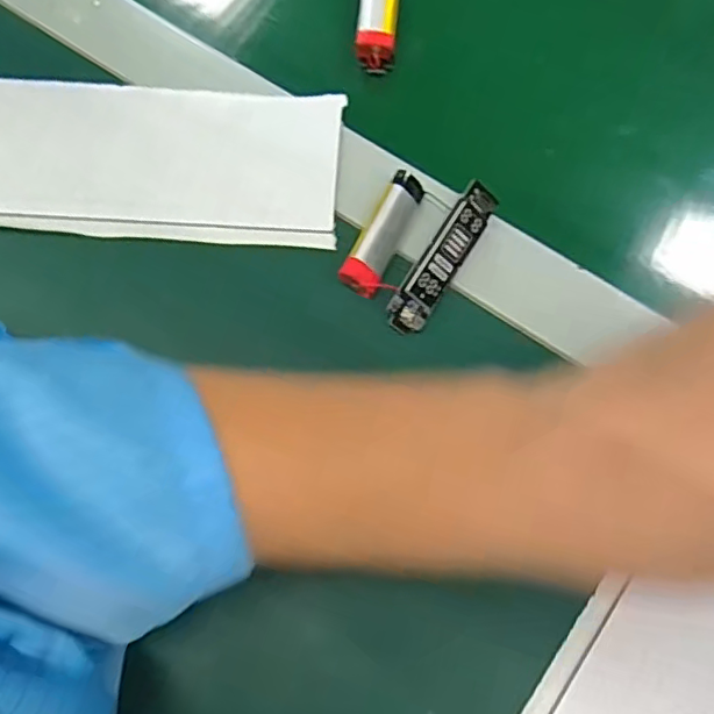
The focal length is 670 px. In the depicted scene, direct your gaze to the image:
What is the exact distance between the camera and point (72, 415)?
6.70 inches

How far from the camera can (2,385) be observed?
0.166m

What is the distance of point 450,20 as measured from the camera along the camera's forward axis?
63.9 cm

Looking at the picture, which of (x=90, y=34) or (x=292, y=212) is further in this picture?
(x=90, y=34)

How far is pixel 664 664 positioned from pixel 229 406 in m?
0.173

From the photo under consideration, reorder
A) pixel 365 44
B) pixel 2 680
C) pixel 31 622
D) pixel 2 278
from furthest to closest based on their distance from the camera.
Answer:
pixel 365 44 > pixel 2 278 > pixel 31 622 > pixel 2 680

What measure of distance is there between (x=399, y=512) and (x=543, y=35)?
1.971 feet

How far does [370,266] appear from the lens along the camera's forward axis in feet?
0.884

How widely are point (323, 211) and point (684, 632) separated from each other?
21.1 cm

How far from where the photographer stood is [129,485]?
0.169 meters

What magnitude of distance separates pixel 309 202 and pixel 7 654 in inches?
7.81

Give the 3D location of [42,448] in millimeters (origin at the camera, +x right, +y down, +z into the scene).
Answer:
(-76, 22, 162)

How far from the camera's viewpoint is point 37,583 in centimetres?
16.7

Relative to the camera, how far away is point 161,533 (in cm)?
17.1

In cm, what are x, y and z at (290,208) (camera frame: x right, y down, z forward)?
(-2.9, -6.4, 28.9)

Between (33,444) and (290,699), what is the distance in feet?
0.431

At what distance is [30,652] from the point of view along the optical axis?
0.173 m

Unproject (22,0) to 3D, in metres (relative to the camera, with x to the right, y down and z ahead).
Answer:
(-0.164, -0.175, 0.326)

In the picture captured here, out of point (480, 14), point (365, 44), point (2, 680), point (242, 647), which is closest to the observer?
point (2, 680)

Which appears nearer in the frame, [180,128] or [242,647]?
[242,647]

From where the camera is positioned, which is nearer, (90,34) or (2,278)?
(2,278)

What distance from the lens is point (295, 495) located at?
17.3 cm

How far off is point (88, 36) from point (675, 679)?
1.216 ft
